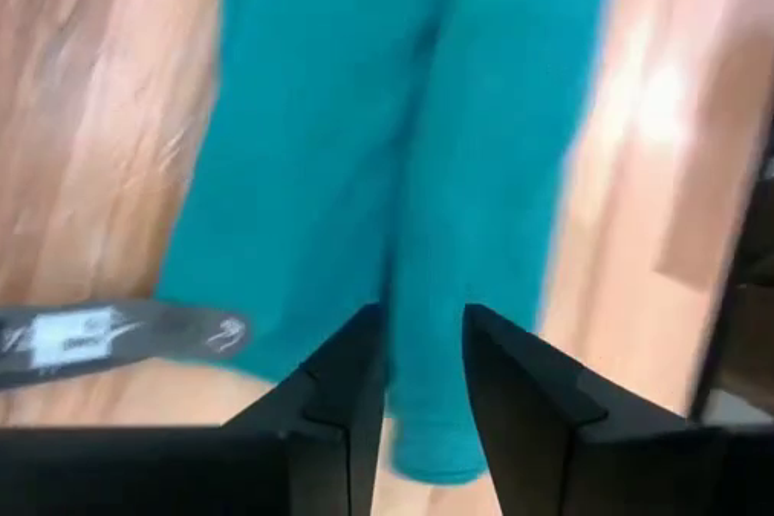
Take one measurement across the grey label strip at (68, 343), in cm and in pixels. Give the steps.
Real size ≈ 1.7 cm
Edge pixels: (65, 307), (72, 376)
Apparent size = √((72 - 65)² + (376 - 307)²) = 69 px
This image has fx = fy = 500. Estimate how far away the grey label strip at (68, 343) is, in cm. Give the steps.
Depth = focal length × real size / apparent size = 500 × 1.7 / 69 = 12.3 cm
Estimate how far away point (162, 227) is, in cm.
15.2
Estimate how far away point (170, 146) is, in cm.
15.2
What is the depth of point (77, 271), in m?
0.143
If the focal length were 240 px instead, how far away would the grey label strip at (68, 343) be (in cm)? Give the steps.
Depth = focal length × real size / apparent size = 240 × 1.7 / 69 = 5.9 cm
